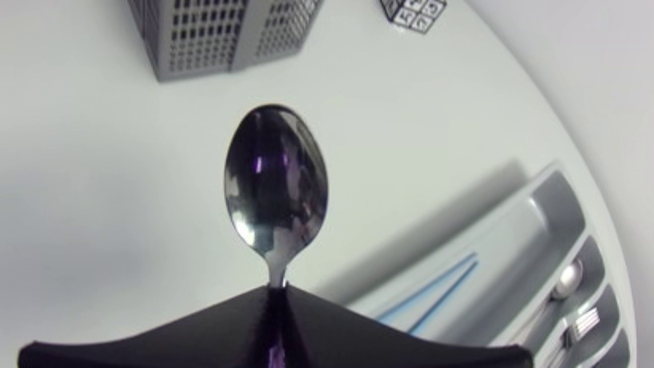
The spoon at pixel (x=276, y=199) has a depth from the camera of 92 mm.
From the viewpoint of this photo, the tray at pixel (x=522, y=233) is 362 mm away.
distance from the spoon at pixel (x=276, y=199) to the tray at pixel (x=522, y=233) is roughly 361 mm
The camera sees the spot at (x=11, y=144) at a depth of 199 mm.
Between the spot at (x=291, y=270) and the spot at (x=102, y=321), the one that lies farther from the camera is the spot at (x=291, y=270).
When the spot at (x=562, y=298) and the spot at (x=183, y=96) are compared by camera distance, the farther is the spot at (x=562, y=298).
The spot at (x=470, y=336) lies at roughly 263 mm from the camera.
